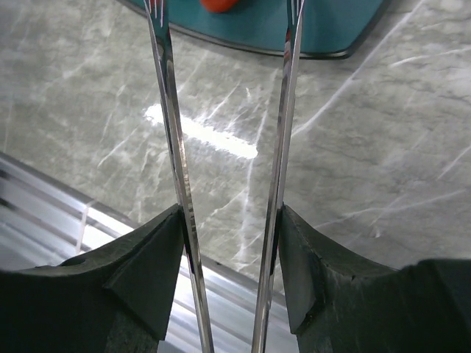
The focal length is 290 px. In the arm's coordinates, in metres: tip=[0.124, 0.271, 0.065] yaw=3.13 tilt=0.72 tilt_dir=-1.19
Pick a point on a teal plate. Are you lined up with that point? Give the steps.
Teal plate: at (337, 25)
Going straight down, the gripper lands at: (260, 184)
Gap right in the picture ≈ 0.045 m
Gap up in the picture ≈ 0.094 m
Picture right, in the arm's axes = (cos(yaw), sin(yaw)) = (cos(3.13), sin(3.13)) = (-1.000, 0.012)
Picture up, in the arm's axes = (-sin(yaw), cos(yaw)) = (-0.012, -1.000)
Move = gap right × picture right + gap up × picture up = 0.045 × (-1.000, 0.012) + 0.094 × (-0.012, -1.000) = (-0.046, -0.093) m
Target = tip + move = (0.124, 0.271) + (-0.046, -0.093) = (0.078, 0.178) m
Distance to move = √((-0.046)² + (-0.093)²) = 0.104 m
Lined up (within 0.02 m)? 0.104 ≥ 0.02, so no
